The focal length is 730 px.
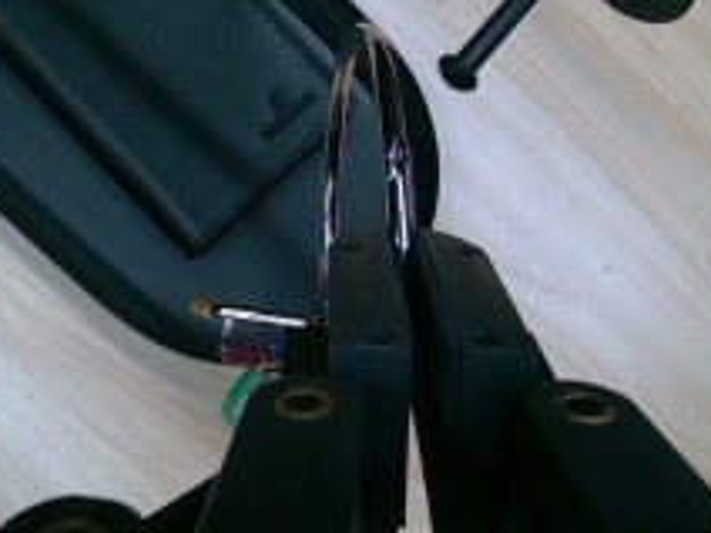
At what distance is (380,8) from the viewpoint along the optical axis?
0.323 meters

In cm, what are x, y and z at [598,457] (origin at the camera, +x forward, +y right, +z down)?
(6.5, 2.2, 1.7)

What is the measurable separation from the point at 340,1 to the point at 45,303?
0.174 meters

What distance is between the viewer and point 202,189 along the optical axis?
28.9cm

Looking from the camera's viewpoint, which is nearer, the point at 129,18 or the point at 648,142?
the point at 129,18

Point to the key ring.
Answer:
(363, 132)

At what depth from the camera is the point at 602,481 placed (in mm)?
62

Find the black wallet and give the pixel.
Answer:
[85, 31]

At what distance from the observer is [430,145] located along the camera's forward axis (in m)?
0.311

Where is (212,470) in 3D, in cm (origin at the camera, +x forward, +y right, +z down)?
(30.8, -6.0, 8.7)

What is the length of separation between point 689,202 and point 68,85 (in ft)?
0.912

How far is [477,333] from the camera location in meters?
0.082

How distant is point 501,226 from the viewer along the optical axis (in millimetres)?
330

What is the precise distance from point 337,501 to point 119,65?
25.9 centimetres

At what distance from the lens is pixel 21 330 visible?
0.978ft

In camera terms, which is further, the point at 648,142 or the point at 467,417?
the point at 648,142

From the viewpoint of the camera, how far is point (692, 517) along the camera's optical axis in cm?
5.8

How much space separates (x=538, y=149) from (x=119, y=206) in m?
0.186

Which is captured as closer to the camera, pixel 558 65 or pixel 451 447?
pixel 451 447
